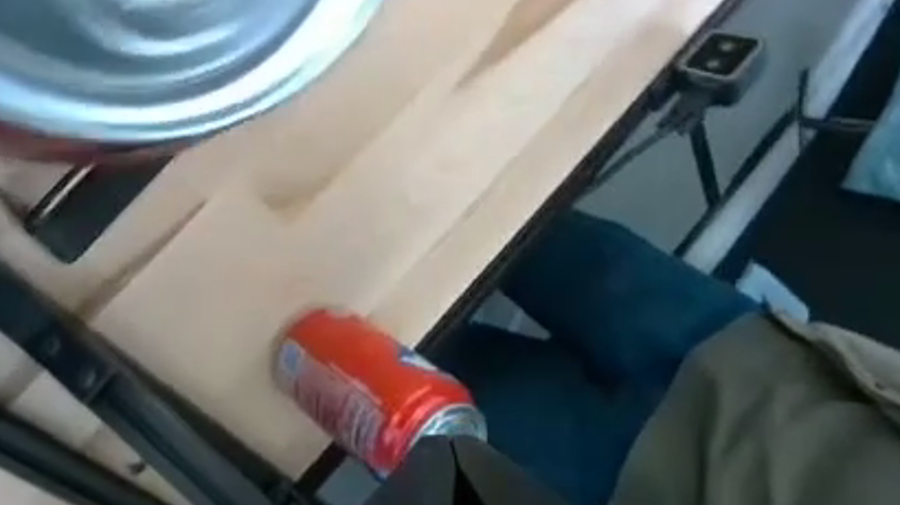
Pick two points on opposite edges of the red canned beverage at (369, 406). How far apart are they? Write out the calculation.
Actual span ≈ 6.1 cm
Edges: (343, 446), (408, 349)
Span in the image = √((408 - 343)² + (446 - 349)²) = 117 px
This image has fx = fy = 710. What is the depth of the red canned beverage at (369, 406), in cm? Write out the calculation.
Distance from the camera = focal length · actual span / span in the image = 710 · 6.1 / 117 = 37.0 cm
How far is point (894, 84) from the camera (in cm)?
223.7
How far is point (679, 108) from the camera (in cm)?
52.0
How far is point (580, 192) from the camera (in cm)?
53.2
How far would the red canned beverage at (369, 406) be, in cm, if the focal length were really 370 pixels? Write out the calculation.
Distance from the camera = focal length · actual span / span in the image = 370 · 6.1 / 117 = 19.3 cm
